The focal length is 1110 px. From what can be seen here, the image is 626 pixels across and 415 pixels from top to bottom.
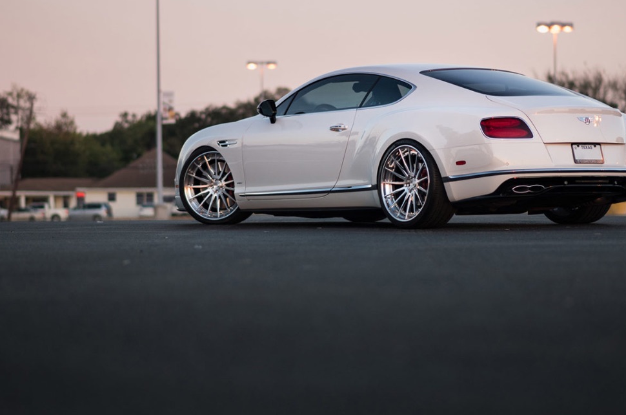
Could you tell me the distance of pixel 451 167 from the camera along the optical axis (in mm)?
9208

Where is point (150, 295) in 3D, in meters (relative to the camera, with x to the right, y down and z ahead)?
(-0.72, 0.39, 4.97)

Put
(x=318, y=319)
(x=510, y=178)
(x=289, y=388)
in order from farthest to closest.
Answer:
(x=510, y=178), (x=318, y=319), (x=289, y=388)

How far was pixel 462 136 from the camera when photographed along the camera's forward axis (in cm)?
917

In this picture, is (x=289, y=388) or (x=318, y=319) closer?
(x=289, y=388)

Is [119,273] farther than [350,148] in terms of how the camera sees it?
No

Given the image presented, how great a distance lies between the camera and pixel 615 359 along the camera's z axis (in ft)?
11.3

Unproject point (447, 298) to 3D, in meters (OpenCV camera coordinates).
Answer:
(0.57, 0.39, 4.72)

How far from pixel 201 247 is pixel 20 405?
186 inches

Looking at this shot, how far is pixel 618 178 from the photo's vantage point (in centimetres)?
950

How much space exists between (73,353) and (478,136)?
19.4ft

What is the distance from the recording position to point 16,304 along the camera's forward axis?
4.77 m

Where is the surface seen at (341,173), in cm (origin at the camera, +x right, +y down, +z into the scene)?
(26, -32, 1030)

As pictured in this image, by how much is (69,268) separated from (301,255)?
1430mm

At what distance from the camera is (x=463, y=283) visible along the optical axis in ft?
17.2

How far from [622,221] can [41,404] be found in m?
10.4

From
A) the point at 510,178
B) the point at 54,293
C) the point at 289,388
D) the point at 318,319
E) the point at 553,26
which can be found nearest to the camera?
the point at 289,388

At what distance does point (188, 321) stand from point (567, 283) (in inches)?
75.0

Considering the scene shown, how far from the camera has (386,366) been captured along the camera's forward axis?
339cm

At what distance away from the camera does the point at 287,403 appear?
2965mm

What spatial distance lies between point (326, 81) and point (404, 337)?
729 cm

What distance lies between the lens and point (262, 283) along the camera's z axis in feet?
17.4

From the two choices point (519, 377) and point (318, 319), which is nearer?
point (519, 377)
